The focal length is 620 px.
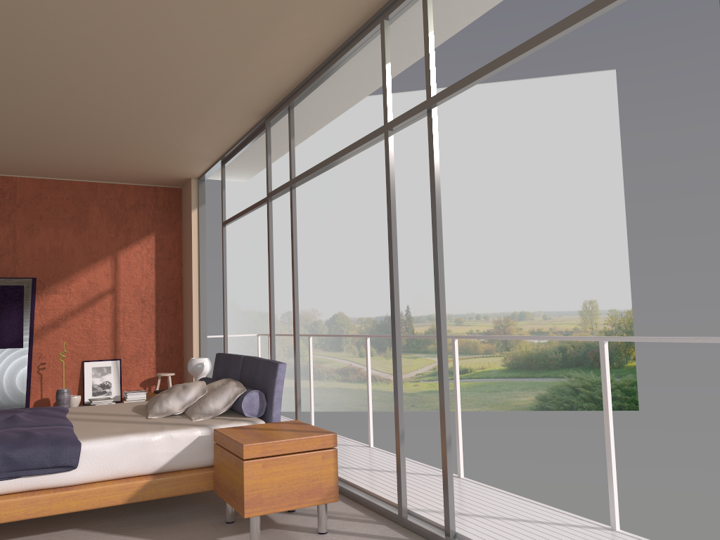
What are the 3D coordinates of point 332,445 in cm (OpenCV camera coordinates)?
(-16, 101, 360)

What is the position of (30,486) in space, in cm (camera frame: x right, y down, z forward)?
(-186, 122, 351)

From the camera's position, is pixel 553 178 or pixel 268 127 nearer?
pixel 268 127

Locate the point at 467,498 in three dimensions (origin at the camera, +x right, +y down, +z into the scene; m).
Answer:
(0.68, 1.44, 3.93)

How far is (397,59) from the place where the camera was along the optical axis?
15.4ft

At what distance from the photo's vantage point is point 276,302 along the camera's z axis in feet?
84.1

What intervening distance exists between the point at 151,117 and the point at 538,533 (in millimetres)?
4743

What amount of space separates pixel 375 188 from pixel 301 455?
22.0 metres

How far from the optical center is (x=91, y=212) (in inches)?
320

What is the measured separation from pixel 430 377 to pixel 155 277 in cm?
1710

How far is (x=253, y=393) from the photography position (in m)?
4.36

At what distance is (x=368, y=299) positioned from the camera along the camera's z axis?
24.8 meters

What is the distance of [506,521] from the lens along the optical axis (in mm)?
3462

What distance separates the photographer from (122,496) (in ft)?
12.0

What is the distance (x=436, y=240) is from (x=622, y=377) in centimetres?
2168

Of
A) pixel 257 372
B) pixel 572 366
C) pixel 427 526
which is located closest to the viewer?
pixel 427 526

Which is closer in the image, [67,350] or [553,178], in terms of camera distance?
[67,350]

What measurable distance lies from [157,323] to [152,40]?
492cm

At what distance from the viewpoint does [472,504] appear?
3796mm

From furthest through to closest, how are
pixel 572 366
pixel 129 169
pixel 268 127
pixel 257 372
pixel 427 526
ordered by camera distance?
pixel 572 366 → pixel 129 169 → pixel 268 127 → pixel 257 372 → pixel 427 526

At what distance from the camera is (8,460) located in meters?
3.44

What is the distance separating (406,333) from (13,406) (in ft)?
59.9
